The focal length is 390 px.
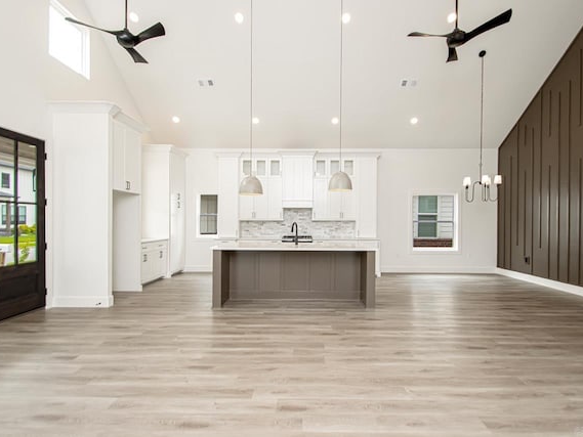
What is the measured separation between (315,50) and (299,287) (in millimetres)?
4062

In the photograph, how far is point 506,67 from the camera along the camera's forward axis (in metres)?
6.96

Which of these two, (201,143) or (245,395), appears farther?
(201,143)

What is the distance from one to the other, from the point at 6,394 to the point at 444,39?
23.5ft

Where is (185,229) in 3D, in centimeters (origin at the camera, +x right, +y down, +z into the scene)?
(-245, 26, 911)

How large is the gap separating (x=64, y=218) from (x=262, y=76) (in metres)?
4.15

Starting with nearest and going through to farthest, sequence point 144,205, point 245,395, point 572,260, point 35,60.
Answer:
point 245,395, point 35,60, point 572,260, point 144,205

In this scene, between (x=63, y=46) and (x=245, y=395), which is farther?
(x=63, y=46)

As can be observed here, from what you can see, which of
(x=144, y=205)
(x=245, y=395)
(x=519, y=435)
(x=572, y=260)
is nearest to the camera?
(x=519, y=435)

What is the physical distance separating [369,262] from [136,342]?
3.04m

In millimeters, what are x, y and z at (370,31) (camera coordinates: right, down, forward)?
(1303, -3092, 6408)

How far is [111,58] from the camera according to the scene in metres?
6.96

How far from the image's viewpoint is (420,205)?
11793 mm

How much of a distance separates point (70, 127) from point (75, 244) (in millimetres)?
1597

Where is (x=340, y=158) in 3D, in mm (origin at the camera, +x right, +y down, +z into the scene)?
(1097, -1345, 8662)

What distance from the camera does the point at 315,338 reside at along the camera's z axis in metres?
3.98

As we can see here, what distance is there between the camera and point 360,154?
8.68 metres

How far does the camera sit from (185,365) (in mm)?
3228

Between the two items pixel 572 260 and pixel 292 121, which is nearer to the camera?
pixel 572 260

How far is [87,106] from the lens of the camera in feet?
17.5

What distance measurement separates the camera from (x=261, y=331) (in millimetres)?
4256

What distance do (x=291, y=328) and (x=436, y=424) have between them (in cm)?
224

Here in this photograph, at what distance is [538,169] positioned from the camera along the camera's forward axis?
7.42 m
